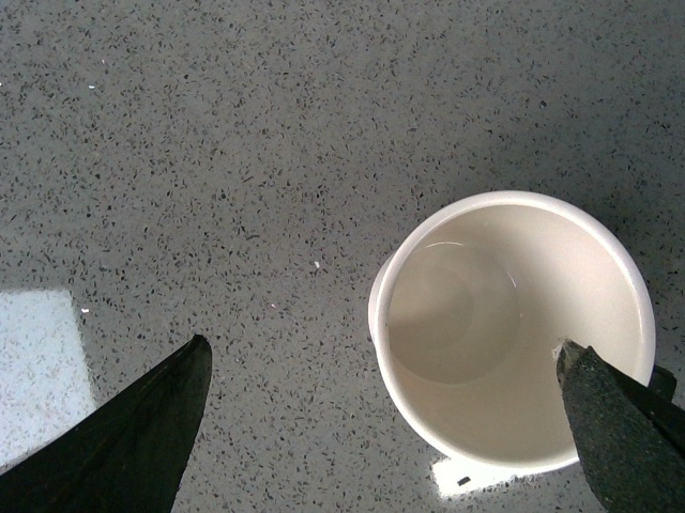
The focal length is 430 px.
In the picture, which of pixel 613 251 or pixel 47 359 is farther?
pixel 47 359

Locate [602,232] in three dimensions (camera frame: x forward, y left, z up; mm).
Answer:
(133, -82, 10)

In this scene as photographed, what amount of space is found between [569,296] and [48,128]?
267mm

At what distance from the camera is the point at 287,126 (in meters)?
0.23

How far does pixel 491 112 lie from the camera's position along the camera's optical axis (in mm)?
228

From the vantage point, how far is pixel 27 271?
0.22m

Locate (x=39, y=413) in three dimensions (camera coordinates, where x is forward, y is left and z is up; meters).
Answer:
(0.211, 0.151, -0.075)

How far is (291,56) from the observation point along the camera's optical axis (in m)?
0.23

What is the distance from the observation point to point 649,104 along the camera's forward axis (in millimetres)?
231

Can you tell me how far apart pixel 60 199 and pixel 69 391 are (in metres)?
0.10

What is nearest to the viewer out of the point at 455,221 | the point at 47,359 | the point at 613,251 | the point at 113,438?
the point at 113,438

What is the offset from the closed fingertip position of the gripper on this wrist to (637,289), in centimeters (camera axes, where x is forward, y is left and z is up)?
(3.1, -8.3, 1.3)

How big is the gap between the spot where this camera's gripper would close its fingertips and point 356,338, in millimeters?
119

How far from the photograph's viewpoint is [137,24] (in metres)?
0.23

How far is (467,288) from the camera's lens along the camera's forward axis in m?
0.22

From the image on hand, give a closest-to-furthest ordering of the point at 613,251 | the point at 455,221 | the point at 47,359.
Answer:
the point at 613,251 → the point at 455,221 → the point at 47,359

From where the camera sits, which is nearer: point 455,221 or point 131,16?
point 455,221

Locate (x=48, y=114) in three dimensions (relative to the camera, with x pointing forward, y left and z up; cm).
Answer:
(22.6, 15.7, 7.9)

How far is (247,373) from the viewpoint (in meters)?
0.22

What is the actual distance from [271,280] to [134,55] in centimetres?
14.4

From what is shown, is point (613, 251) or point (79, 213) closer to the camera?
point (613, 251)

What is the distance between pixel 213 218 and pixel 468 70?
0.16 m

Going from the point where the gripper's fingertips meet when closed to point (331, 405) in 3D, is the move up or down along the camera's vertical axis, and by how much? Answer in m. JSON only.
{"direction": "down", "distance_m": 0.051}

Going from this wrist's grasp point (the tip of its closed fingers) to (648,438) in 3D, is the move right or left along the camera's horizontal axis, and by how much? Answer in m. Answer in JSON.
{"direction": "right", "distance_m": 0.044}

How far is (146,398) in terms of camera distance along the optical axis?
0.07 meters

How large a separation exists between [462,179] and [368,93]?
6.8 centimetres

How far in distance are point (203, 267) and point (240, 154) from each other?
6.2cm
